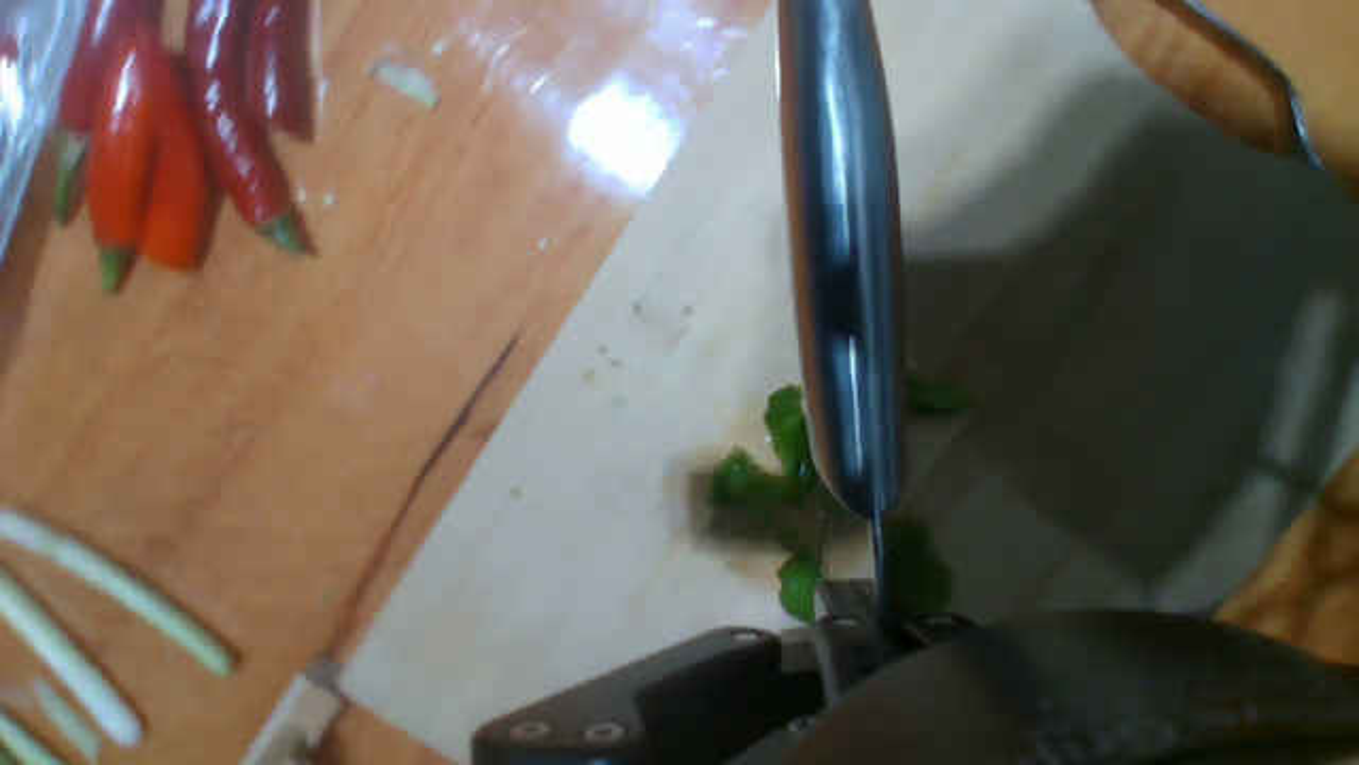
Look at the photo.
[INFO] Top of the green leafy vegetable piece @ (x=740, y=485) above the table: 1.7cm
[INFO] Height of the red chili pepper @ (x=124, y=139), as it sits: 2.3cm
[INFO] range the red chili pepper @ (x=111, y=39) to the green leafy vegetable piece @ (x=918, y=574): 31.4cm
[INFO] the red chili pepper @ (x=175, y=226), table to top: 1.8cm
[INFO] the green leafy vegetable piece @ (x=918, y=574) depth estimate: 32.3cm
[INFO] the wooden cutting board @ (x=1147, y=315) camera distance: 31.5cm
